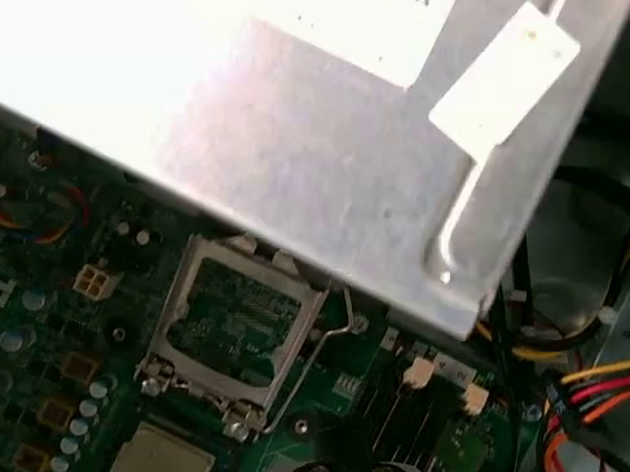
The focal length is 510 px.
Q1. At what distance from the camera does the cpu at (x=157, y=464) appear? Give it in centimetres. Answer in JSON.
A1. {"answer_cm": 18.1}

Q2. What's the distance from my viewpoint to the silver power supply at (x=324, y=111)? Give it in centimetres. Answer in JSON.
A2. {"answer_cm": 4.9}

Q3. From where this photo was taken, how far away is point (x=207, y=401)? Give it in centimetres. Answer in JSON.
A3. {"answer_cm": 18.6}

Q4. How much is the distance from the silver power supply at (x=324, y=111) to the cpu at (x=157, y=464)? Give it in centimetres. Answer in JSON.
A4. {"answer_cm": 17.1}

Q5. What depth does the camera see point (x=624, y=118) at? Give it in centimetres. Answer in JSON.
A5. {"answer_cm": 20.1}

Q6. How far away does point (x=471, y=374) sit from the point where this was shot? Give it in centimetres. Answer in JSON.
A6. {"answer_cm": 18.9}

